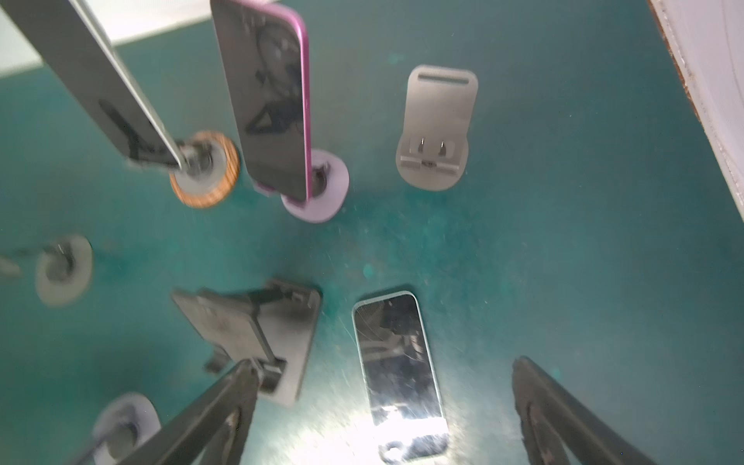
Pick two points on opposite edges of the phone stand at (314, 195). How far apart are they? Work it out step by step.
Actual span ≈ 8.6 cm
Opposite edges: (299, 218), (339, 158)
Apparent span = √((339 - 299)² + (218 - 158)²) = 72 px
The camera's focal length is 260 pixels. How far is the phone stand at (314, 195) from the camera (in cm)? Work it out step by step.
Depth = focal length × actual span / apparent span = 260 × 8.6 / 72 = 31.1 cm
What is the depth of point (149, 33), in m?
0.41
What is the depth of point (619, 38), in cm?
30.7
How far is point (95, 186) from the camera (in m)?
0.38
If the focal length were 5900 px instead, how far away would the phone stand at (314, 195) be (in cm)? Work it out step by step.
Depth = focal length × actual span / apparent span = 5900 × 8.6 / 72 = 704.7 cm
